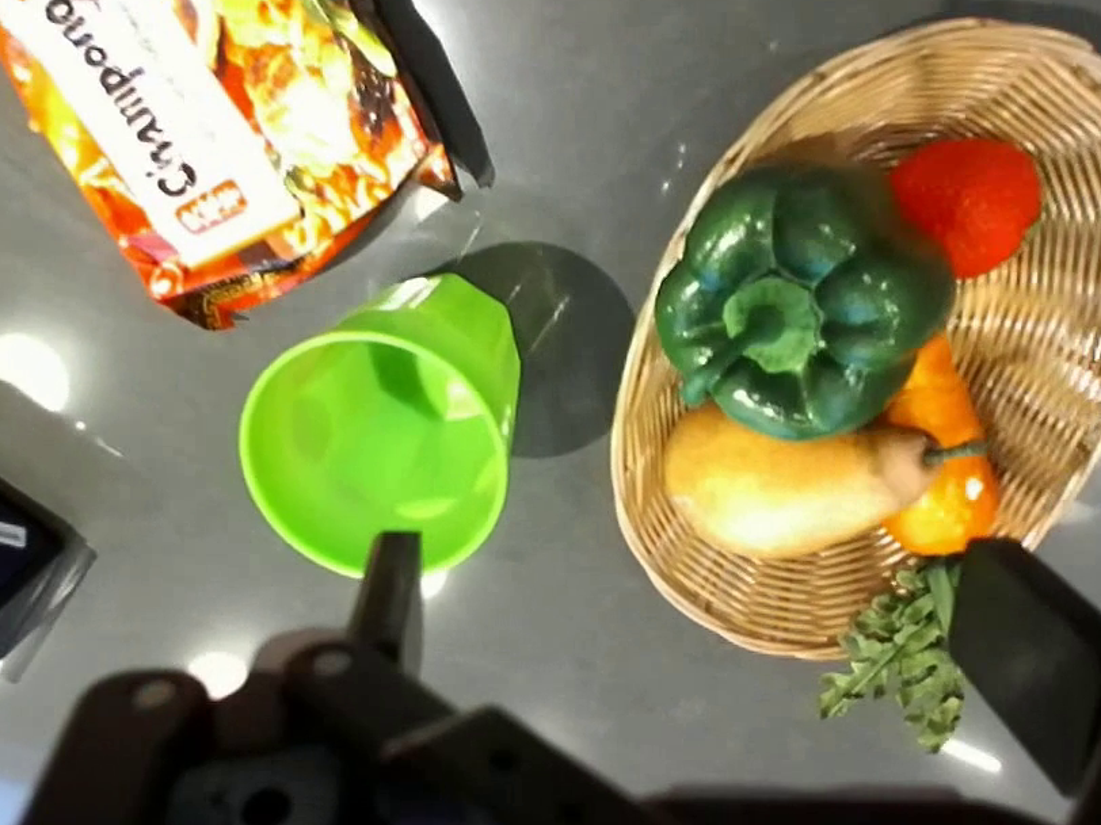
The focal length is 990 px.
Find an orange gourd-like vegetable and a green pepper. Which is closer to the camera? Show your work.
Orange gourd-like vegetable: at (947, 519), depth ≈ 35.5 cm
Green pepper: at (808, 289), depth ≈ 28.2 cm
Compare the depths: 28.2 < 35.5
Closer: green pepper
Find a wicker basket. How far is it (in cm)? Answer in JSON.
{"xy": [1061, 323], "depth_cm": 35.3}
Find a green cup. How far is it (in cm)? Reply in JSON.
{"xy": [380, 408], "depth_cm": 41.3}
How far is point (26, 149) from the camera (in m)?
0.41
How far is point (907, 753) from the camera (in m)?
0.47
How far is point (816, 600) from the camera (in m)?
0.41
